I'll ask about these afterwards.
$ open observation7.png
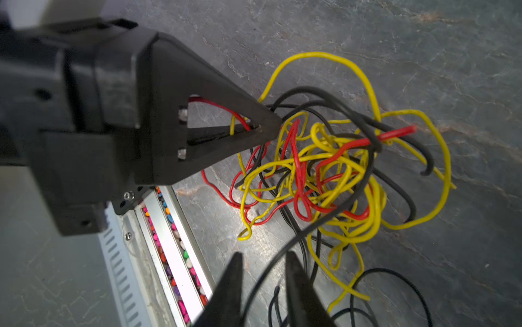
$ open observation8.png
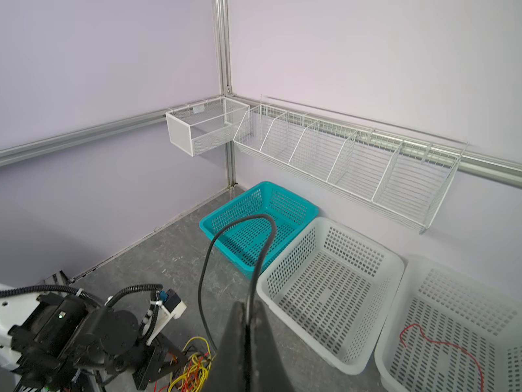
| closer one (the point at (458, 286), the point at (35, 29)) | The point at (35, 29) |
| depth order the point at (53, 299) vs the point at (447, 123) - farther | The point at (447, 123) |
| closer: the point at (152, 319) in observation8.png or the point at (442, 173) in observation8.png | The point at (152, 319) in observation8.png |
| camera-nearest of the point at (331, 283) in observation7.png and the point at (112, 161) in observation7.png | The point at (112, 161) in observation7.png |
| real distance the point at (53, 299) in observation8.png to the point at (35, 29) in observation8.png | 53.4 centimeters |
